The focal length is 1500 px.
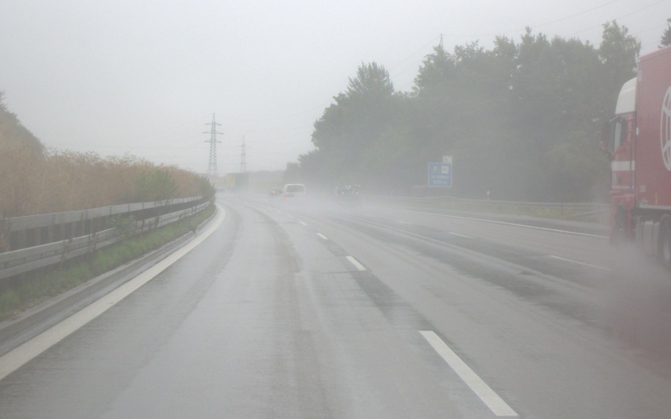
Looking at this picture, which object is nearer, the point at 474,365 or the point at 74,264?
the point at 474,365

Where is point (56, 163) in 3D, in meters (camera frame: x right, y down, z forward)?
(-5.11, -0.83, 27.29)

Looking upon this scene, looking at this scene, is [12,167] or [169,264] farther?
[169,264]

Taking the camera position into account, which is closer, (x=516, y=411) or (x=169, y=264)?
(x=516, y=411)

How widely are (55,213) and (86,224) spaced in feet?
4.60

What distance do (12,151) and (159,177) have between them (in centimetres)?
2307

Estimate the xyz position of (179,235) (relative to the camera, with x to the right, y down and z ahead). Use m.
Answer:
(-4.04, 0.68, 38.77)

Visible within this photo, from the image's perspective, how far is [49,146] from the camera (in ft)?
81.4

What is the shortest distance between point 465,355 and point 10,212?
9593 mm

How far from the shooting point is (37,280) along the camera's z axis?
20550 millimetres

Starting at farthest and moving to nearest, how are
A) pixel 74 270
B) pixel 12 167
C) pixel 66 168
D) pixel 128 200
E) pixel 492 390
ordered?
pixel 128 200, pixel 66 168, pixel 12 167, pixel 74 270, pixel 492 390

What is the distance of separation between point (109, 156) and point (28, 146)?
1202 centimetres

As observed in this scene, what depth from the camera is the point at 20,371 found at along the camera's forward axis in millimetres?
12419

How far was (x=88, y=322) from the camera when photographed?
1698 cm

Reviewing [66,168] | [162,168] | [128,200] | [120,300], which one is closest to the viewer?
[120,300]

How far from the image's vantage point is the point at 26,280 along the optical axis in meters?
20.6

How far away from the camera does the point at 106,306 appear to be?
63.4ft

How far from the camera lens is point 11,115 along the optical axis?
81.0ft

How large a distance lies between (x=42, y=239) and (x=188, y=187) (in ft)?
79.5

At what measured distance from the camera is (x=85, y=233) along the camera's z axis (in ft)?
70.0

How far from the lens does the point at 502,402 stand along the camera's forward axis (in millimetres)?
10953

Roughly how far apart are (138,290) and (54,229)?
104 inches

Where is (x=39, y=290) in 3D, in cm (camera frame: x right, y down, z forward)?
(-363, 99, 1832)
